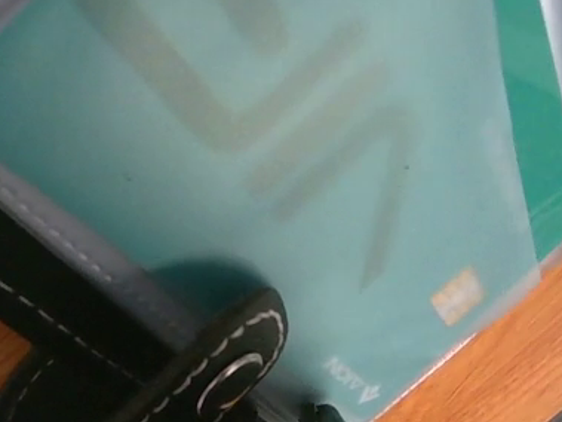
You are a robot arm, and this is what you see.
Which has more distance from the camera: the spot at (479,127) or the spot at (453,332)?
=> The spot at (453,332).
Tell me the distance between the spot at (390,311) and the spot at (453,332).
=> Approx. 0.019 meters.
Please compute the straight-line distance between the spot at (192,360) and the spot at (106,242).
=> Approx. 0.017 meters.
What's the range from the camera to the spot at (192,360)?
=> Approx. 0.065 meters.
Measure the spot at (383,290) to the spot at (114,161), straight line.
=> Approx. 0.047 meters.
